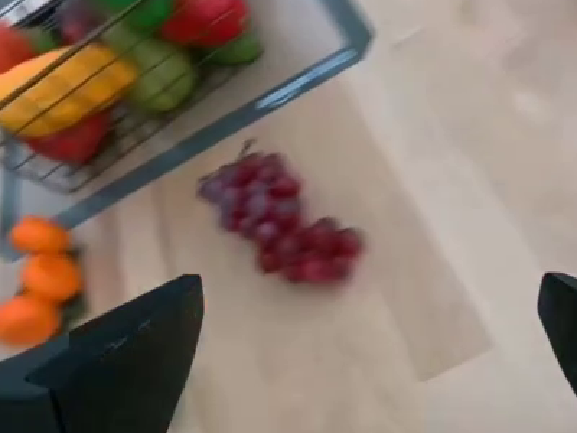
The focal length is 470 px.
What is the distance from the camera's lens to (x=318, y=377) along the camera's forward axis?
28.7cm

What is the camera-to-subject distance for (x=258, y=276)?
338mm

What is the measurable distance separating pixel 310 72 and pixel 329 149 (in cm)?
8.8

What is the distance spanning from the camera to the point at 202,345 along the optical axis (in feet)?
1.093

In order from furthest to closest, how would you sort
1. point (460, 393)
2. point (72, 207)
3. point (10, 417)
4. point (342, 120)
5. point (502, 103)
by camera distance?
point (72, 207), point (342, 120), point (502, 103), point (460, 393), point (10, 417)

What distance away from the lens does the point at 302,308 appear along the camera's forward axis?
31.3 centimetres

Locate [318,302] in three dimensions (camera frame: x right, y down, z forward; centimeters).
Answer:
(2.0, 5.7, 30.9)

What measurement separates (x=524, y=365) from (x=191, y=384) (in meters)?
0.212

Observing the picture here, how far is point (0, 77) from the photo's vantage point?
1.225 feet

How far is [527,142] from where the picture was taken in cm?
29.4

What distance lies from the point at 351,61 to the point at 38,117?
25.6cm

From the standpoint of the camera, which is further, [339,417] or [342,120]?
[342,120]

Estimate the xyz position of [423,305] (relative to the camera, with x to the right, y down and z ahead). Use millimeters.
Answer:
(82, 54, 278)

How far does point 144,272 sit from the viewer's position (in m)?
0.387

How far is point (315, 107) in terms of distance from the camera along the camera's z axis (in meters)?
0.387

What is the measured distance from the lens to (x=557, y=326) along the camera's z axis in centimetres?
9.5

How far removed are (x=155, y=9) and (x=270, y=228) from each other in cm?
19.6

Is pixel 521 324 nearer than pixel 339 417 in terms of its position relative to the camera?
Yes

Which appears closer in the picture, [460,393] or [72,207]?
[460,393]

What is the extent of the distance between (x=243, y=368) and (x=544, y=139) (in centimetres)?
24.9

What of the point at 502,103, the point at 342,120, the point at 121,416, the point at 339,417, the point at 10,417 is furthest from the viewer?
the point at 342,120

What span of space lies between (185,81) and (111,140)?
0.111m

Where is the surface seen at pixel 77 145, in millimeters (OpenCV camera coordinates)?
(-192, -65, 439)
